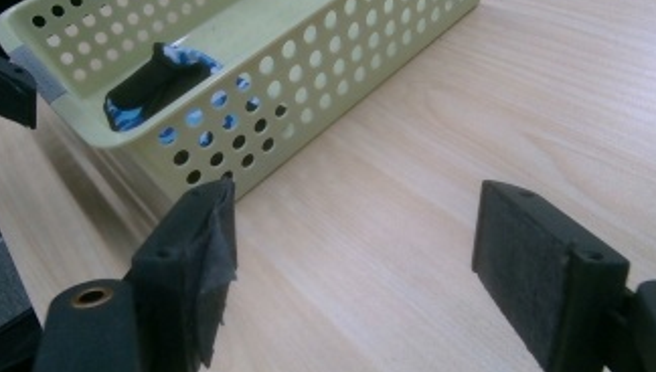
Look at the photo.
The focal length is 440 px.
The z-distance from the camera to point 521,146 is 24.3 cm.
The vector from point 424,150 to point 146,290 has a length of 20.7 cm.
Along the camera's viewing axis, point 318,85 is 25.2 cm out.
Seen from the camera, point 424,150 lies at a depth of 25.4 cm.
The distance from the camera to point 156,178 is 20.8 cm.
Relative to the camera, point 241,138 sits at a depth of 23.7 cm.
